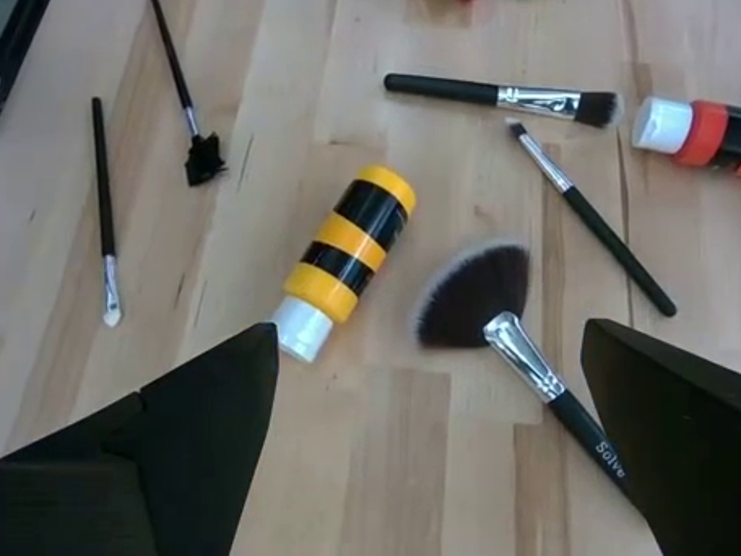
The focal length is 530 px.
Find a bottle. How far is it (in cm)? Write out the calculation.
Position in the image: (358, 233)
Edges: (311, 244), (367, 280)
Apparent span = sqrt((367 - 311)**2 + (280 - 244)**2) = 67 px
True span ~ 3.1 cm
Depth = focal length * true span / apparent span = 530 * 3.1 / 67 = 24.5 cm
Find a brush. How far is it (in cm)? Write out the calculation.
Position in the image: (593, 109)
Edges: (388, 90), (622, 111)
Apparent span = sqrt((622 - 388)**2 + (111 - 90)**2) = 235 px
True span ~ 13.5 cm
Depth = focal length * true span / apparent span = 530 * 13.5 / 235 = 30.4 cm
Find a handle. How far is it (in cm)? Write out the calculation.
Position in the image: (582, 207)
Edges: (568, 191), (674, 314)
Apparent span = sqrt((674 - 568)**2 + (314 - 191)**2) = 162 px
True span ~ 8.2 cm
Depth = focal length * true span / apparent span = 530 * 8.2 / 162 = 26.8 cm
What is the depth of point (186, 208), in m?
0.288
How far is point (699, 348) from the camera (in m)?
0.260
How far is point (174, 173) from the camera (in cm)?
29.6
